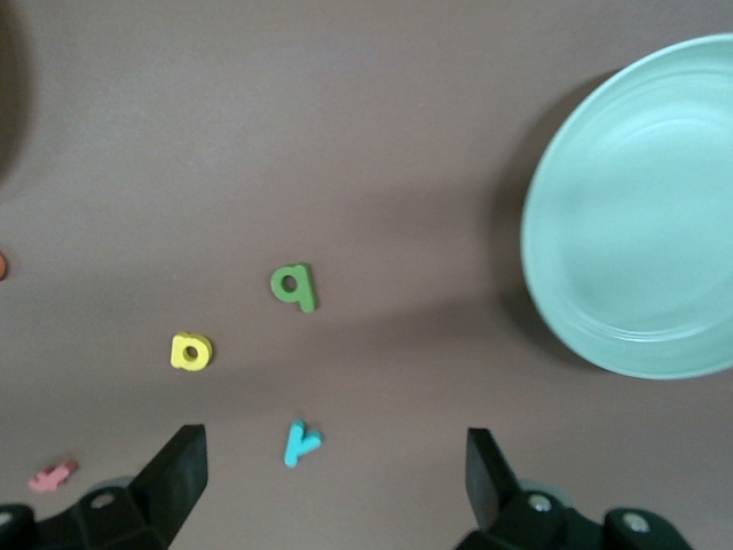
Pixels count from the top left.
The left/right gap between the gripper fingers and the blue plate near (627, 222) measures 17.3 centimetres right.
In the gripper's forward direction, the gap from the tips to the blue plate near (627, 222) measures 12.0 centimetres.
